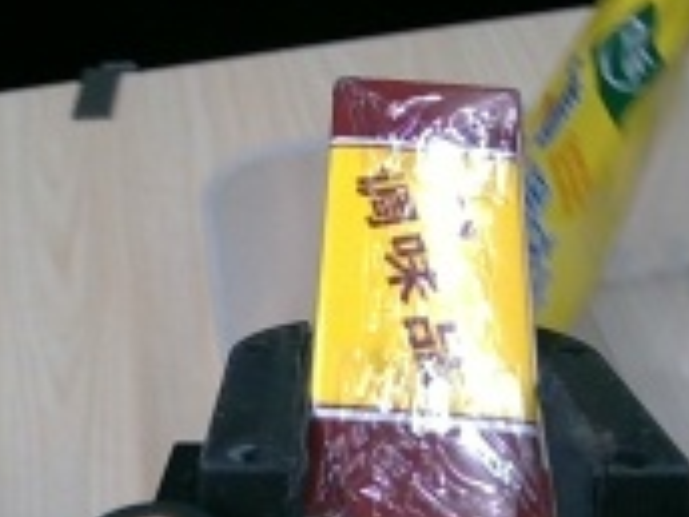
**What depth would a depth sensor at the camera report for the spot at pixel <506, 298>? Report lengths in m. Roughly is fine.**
The camera is 0.09 meters from the spot at pixel <506, 298>.

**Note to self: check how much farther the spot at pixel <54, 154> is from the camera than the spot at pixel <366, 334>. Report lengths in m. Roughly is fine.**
About 0.37 meters.

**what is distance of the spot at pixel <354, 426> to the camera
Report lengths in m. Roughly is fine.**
Estimated at 0.08 meters.

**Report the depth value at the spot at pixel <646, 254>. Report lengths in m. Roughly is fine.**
Roughly 0.38 meters from the viewpoint.

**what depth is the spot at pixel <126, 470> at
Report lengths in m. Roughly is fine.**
Approximately 0.32 meters.

